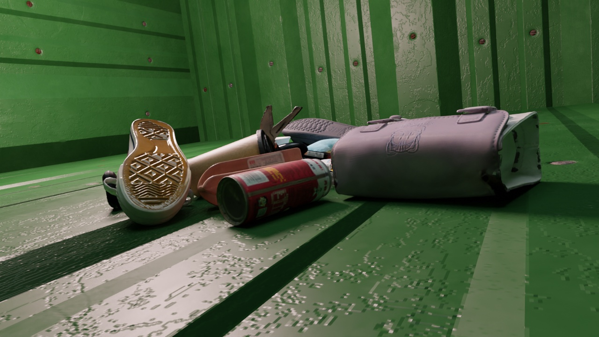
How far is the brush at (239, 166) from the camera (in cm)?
56.4
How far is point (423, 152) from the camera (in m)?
0.452
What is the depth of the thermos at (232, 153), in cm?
66.0
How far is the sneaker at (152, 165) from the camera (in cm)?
58.8
